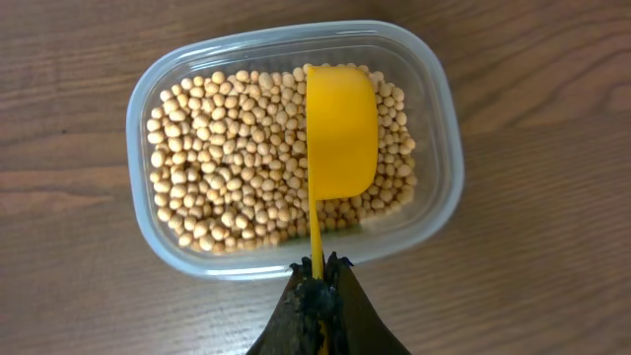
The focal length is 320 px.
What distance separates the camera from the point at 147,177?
0.153 m

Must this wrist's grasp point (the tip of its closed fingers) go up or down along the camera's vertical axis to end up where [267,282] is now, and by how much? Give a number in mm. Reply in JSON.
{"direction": "down", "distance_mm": 38}

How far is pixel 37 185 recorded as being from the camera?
0.221 metres

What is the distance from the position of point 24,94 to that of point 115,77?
6.5 centimetres

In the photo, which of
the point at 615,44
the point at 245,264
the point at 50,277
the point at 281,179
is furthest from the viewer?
the point at 615,44

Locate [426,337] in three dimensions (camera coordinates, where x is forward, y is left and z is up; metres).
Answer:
(0.217, -0.078, -0.111)

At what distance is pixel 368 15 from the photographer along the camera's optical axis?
237mm

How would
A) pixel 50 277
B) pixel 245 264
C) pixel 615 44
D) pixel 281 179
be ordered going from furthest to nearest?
pixel 615 44 → pixel 50 277 → pixel 281 179 → pixel 245 264

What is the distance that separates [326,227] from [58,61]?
227mm

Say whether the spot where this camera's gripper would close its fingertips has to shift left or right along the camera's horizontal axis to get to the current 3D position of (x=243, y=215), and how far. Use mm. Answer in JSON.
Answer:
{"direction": "left", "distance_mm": 36}

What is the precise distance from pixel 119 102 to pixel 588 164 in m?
0.342

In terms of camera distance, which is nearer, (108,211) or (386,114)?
(386,114)

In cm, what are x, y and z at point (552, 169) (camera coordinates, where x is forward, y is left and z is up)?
(23.0, -17.4, 0.5)

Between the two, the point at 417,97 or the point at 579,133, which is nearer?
the point at 417,97

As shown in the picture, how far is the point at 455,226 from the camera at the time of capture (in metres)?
0.224

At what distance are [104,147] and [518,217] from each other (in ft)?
0.976

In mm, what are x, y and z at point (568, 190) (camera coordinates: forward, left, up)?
(228, -185, -11)

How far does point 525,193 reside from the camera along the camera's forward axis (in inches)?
8.96

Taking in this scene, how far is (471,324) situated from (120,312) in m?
0.239

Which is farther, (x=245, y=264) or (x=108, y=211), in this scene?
(x=108, y=211)

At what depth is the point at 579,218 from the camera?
22.7 cm

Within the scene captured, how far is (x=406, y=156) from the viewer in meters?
0.188

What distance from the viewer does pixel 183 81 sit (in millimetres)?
162

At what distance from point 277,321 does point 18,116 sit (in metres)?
0.266

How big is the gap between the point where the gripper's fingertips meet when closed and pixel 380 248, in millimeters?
68

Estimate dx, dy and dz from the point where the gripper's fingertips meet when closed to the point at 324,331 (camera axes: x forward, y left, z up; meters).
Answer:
(-0.032, -0.003, 0.004)

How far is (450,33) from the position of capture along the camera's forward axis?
9.35 inches
